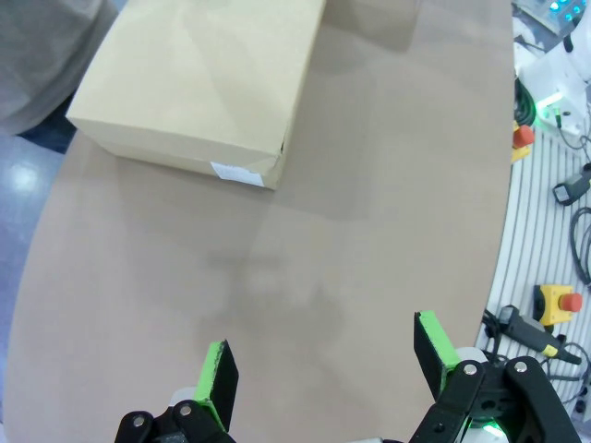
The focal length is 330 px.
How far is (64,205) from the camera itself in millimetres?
361

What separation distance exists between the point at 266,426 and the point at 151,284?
21.7 centimetres

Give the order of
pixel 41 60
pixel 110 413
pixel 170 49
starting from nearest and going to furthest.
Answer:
pixel 170 49 → pixel 110 413 → pixel 41 60

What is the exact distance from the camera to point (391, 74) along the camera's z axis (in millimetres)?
431

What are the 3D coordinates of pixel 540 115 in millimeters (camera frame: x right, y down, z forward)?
(545, -251, 583)

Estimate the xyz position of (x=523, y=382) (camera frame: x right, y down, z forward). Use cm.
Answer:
(6.3, 4.4, 7.2)

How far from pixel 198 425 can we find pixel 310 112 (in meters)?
0.39

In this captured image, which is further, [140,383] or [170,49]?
[140,383]

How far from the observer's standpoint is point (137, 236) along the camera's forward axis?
0.37 metres

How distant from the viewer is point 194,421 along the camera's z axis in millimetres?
79

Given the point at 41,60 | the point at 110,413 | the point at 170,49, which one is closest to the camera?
the point at 170,49

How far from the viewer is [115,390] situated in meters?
0.34

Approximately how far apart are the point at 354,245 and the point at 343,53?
0.27 meters

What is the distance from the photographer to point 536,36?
151.8cm

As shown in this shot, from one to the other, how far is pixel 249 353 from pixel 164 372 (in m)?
0.11

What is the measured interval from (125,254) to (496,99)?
58.3 cm

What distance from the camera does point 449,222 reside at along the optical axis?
40.9cm

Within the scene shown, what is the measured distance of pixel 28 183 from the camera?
120.0 centimetres

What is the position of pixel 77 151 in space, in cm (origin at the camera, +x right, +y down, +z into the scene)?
(-29.3, -10.1, 37.2)

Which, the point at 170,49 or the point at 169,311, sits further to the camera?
the point at 169,311

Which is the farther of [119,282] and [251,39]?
[119,282]

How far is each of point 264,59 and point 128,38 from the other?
0.15 meters

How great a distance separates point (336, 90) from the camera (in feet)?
1.37
